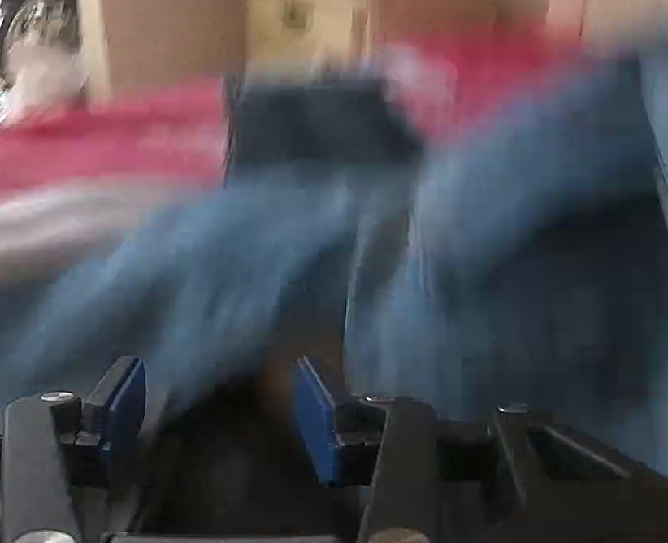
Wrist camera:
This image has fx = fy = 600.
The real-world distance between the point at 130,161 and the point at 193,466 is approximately 34.6 cm.
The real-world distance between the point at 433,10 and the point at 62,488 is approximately 112.9 cm.
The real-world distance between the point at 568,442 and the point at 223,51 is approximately 149.6 cm.
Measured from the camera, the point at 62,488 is 6.4 cm away.
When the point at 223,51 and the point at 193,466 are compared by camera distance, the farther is the point at 223,51.
